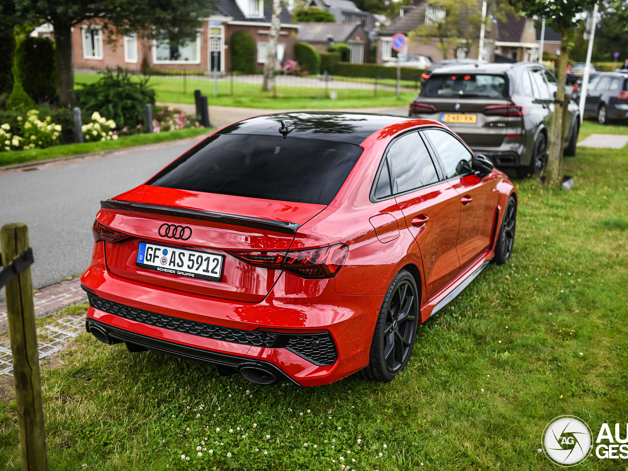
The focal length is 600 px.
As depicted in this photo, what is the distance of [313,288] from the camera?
9.98 feet

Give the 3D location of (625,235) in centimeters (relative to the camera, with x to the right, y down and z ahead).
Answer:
(384, 0, 740)

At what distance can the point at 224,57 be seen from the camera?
4638 centimetres

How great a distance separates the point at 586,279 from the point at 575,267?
13.7 inches

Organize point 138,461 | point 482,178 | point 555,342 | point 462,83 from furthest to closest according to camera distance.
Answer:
point 462,83, point 482,178, point 555,342, point 138,461

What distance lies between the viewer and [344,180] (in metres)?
3.56

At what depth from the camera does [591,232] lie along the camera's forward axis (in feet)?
24.6

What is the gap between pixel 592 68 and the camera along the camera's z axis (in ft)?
154

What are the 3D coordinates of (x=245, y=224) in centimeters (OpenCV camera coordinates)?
(-35, -6, 304)

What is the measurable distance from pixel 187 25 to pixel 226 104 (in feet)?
24.4

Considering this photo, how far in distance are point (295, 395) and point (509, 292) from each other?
265 centimetres

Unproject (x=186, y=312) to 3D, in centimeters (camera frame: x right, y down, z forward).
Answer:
(-66, 40, 313)

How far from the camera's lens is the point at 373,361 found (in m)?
3.53

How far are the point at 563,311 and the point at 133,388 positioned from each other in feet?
11.5

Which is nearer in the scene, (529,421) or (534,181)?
(529,421)

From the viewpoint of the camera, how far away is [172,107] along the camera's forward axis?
18447 mm

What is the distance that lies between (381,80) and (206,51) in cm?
1478

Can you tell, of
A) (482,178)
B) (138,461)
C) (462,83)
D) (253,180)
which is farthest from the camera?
(462,83)

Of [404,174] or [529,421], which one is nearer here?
[529,421]

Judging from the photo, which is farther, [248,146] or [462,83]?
[462,83]

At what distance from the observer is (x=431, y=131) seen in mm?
4834

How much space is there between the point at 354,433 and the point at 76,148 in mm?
11637

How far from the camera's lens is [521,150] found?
954 centimetres
